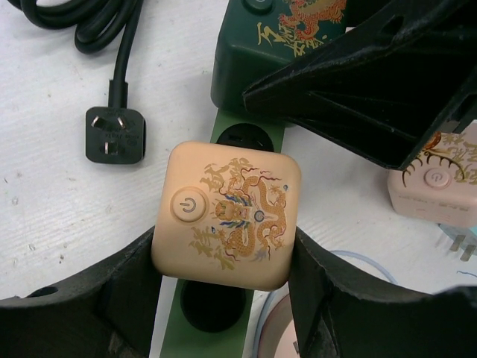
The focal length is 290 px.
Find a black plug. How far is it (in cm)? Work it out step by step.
Position in the image: (115, 127)
Opposite edges: (86, 125), (145, 125)
Span in the image = 145 - 86 = 59 px
Physical span: about 3.5 cm
Distance from the camera = focal length * physical span / span in the image = 290 * 3.5 / 59 = 17.2 cm
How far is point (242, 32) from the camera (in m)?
0.13
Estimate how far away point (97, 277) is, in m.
0.08
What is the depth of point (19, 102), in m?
0.19
